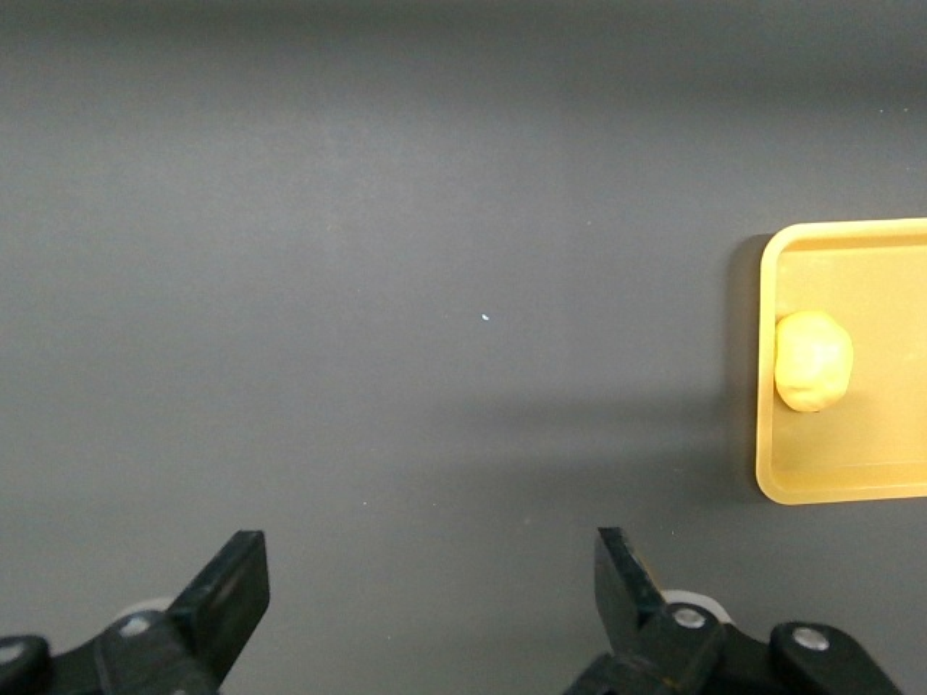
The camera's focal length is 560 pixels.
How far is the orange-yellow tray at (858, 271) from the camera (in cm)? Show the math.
Real size ≈ 26.1 cm
Edge pixels: (841, 223), (841, 500)
Apparent size = 500 - 223 = 277 px
Depth = focal length × real size / apparent size = 560 × 26.1 / 277 = 52.8 cm
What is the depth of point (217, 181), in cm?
50.3
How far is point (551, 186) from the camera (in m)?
0.513
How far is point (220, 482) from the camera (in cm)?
54.0
